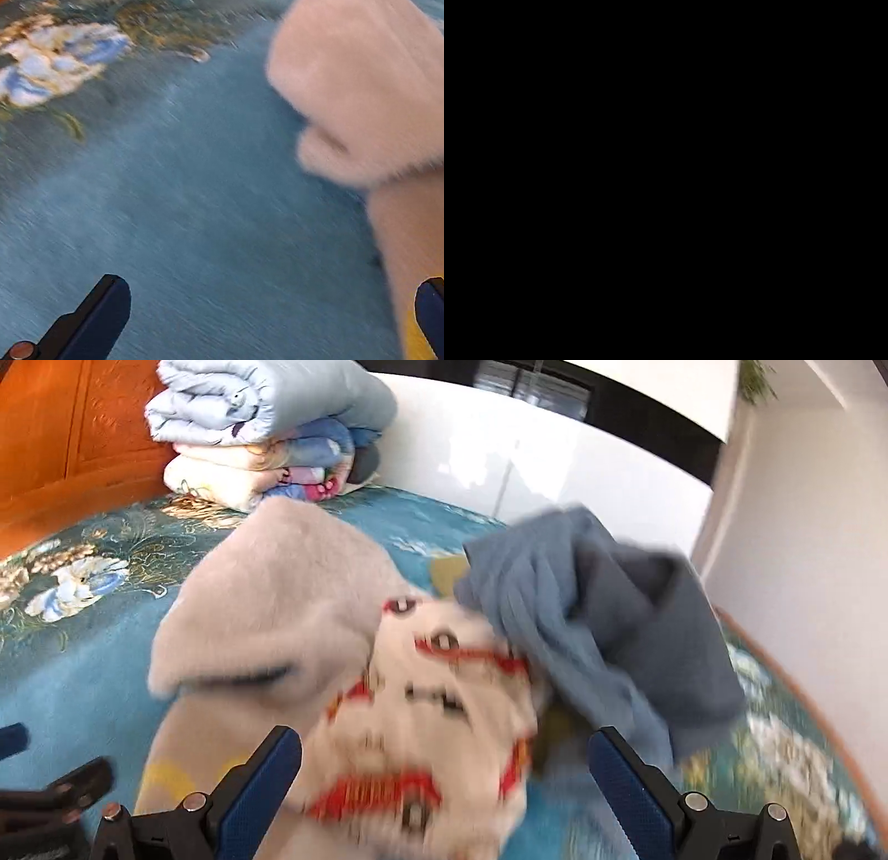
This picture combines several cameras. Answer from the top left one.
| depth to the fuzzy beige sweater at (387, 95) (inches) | 7 |
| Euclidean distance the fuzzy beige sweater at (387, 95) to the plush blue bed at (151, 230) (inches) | 6 |
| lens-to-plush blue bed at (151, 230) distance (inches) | 7 |
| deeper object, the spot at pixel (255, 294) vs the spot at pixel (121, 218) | spot at pixel (121, 218) |
